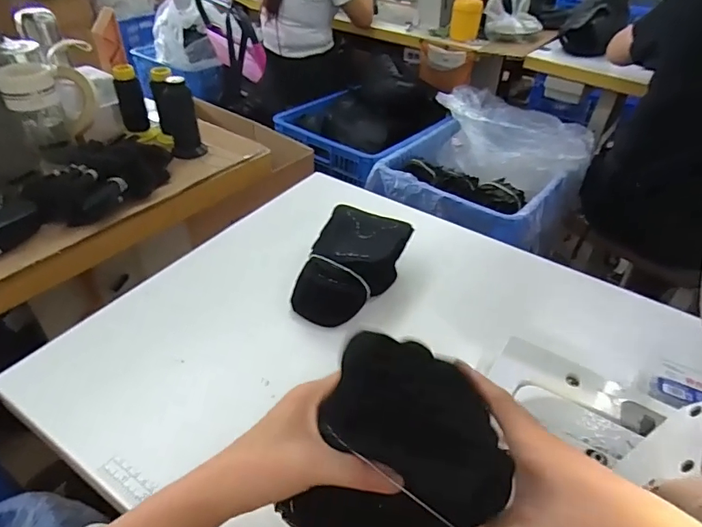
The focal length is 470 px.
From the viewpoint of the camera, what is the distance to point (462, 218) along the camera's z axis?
3.709 feet

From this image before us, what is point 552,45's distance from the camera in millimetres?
1524

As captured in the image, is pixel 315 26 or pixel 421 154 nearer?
pixel 421 154

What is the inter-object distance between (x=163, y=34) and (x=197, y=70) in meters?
0.182

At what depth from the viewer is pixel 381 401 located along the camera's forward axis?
320mm

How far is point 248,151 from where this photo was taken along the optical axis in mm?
847

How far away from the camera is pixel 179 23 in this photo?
1.759m

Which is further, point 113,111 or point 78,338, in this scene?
point 113,111

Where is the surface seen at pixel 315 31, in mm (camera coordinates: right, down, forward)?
(-124, -801, 1609)

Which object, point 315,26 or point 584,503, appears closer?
point 584,503

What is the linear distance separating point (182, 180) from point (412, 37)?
4.017 ft

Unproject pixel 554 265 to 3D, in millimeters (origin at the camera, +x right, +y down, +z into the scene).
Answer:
(294, 3, 674)

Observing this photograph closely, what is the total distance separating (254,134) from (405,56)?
68.3cm

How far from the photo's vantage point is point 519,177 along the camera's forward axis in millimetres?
1270

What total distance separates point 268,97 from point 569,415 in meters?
1.393

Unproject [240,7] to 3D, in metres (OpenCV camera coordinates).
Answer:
(-0.335, -0.773, 1.404)

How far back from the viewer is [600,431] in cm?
42.4

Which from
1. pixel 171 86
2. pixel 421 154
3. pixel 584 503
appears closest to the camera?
pixel 584 503

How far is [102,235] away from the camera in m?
0.647

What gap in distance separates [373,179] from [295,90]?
2.081 feet

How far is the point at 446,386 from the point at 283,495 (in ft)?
0.428

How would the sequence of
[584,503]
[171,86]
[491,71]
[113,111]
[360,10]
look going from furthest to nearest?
[491,71], [360,10], [113,111], [171,86], [584,503]

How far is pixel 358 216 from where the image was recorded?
0.601 meters
